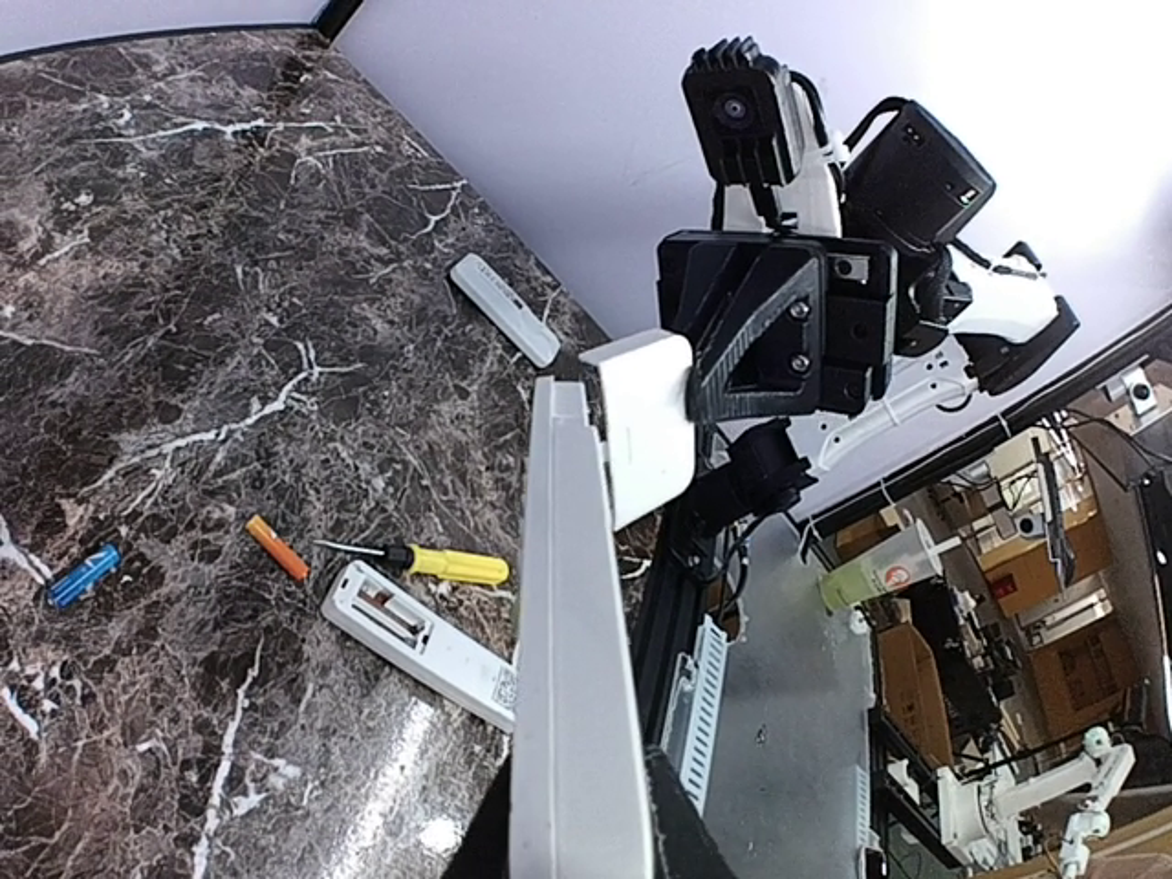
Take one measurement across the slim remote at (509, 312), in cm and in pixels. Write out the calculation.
Physical span: about 13.1 cm
Edges: (459, 261), (554, 358)
Apparent span = sqrt((554 - 459)^2 + (358 - 261)^2) = 136 px
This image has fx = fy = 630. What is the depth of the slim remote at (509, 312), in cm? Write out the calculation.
Depth = focal length * physical span / apparent span = 630 * 13.1 / 136 = 60.7 cm
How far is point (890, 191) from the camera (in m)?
0.250
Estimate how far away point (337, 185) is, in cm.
51.9
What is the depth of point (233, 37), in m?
0.500
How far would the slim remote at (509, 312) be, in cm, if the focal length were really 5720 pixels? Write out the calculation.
Depth = focal length * physical span / apparent span = 5720 * 13.1 / 136 = 551.0 cm
